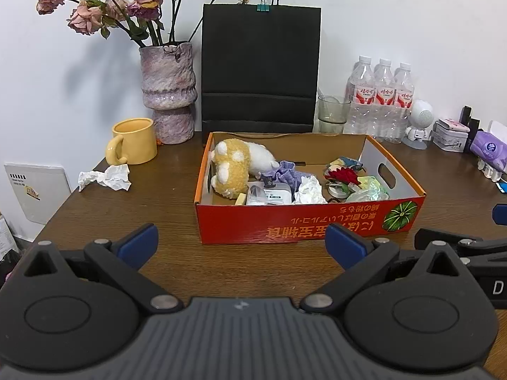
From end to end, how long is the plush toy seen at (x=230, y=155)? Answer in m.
Around 0.098 meters.
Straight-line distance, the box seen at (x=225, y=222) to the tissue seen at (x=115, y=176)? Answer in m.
Around 0.271 meters.
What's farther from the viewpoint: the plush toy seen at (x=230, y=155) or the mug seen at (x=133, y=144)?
The mug.
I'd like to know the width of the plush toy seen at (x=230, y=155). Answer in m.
Around 0.054 meters.
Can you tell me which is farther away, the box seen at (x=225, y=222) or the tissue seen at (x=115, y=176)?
The tissue.
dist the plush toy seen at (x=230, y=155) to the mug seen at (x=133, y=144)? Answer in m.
Around 0.229 meters.
